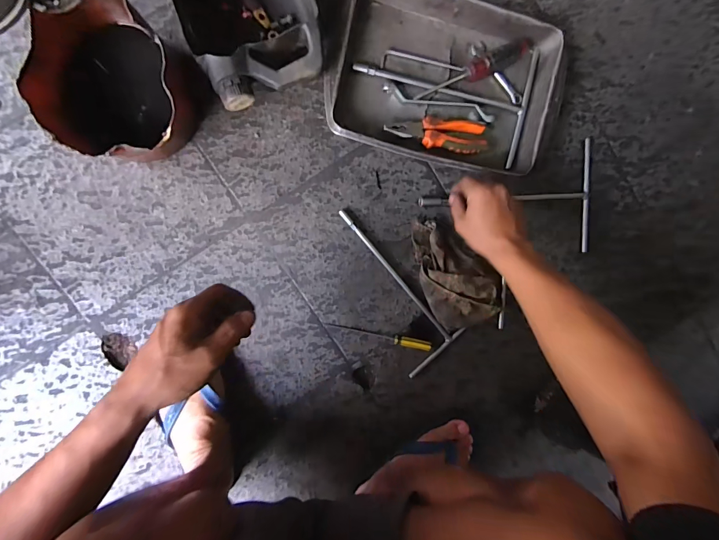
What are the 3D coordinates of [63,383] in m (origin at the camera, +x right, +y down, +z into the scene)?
(-0.463, 0.177, 0.556)

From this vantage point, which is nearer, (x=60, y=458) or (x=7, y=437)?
(x=60, y=458)

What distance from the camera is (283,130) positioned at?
0.562m

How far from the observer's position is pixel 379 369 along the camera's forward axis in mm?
618

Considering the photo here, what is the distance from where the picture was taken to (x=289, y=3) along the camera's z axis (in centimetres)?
53.7

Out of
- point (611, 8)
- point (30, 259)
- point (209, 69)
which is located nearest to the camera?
point (209, 69)

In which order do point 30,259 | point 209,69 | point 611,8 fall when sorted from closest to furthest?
point 209,69 < point 30,259 < point 611,8

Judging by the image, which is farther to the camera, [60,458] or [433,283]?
[433,283]

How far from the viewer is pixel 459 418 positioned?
0.629 metres

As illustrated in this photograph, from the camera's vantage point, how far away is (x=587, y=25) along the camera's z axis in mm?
596

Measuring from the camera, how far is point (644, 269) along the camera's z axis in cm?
61.8

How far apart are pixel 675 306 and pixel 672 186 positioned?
21.3 cm

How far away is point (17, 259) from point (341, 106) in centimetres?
53.7

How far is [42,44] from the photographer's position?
0.420 m

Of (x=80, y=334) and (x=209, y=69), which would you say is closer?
(x=209, y=69)

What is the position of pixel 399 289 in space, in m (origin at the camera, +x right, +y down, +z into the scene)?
(0.068, 0.033, 0.606)

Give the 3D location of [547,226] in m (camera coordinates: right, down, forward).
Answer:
(0.330, -0.076, 0.624)

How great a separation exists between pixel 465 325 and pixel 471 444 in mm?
209

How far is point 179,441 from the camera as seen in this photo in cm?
53.1

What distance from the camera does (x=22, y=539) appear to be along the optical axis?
0.852 feet

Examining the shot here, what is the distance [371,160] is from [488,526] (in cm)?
49.2

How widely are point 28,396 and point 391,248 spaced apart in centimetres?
61.4

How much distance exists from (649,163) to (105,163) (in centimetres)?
90.1
